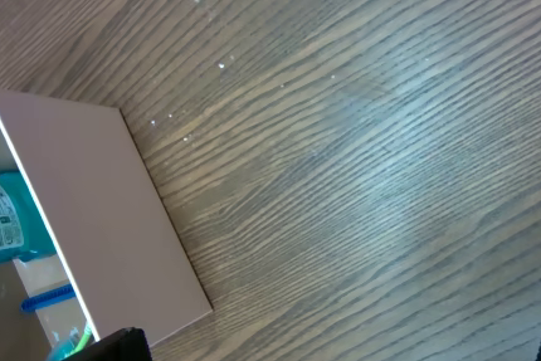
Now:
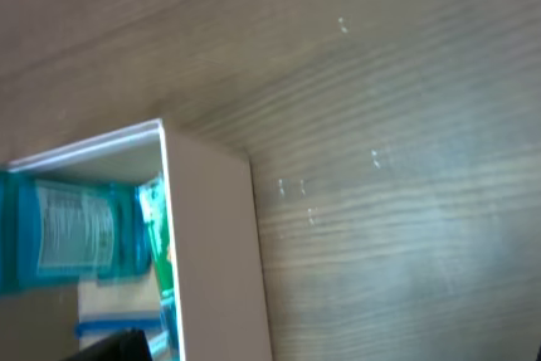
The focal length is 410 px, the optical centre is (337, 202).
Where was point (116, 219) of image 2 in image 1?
[15, 200]
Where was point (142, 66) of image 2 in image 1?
out of view
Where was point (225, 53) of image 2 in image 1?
[63, 13]
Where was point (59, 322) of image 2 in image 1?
[10, 308]
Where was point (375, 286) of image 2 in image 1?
[257, 183]
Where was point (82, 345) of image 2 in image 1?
[41, 322]
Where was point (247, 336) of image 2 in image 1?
[155, 260]
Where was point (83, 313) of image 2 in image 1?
[30, 293]
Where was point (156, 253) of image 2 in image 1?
hidden
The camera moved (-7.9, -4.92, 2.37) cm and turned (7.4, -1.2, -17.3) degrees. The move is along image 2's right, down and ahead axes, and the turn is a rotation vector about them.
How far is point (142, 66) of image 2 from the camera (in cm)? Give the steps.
Match in image 1: out of view, so can't triangulate
Estimated depth ~ 36.8 cm
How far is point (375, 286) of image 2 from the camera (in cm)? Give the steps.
Match in image 1: (257, 183)
Lens distortion: small
Without the rotation = (257, 183) rotated by (-7.4, 1.2, 17.3) degrees = (267, 214)
Shift in x = 267 - 375 = -108 px
Pixels from centre = 267 - 337 = -70 px
Depth = (focal length * move right - pixels from centre * move ahead) / shift = (410 * (-7.9) - (-70) * 2.37) / (-108) = (-3239 - (-165.9)) / (-108) = -3073.1 / (-108) = 28.5 cm
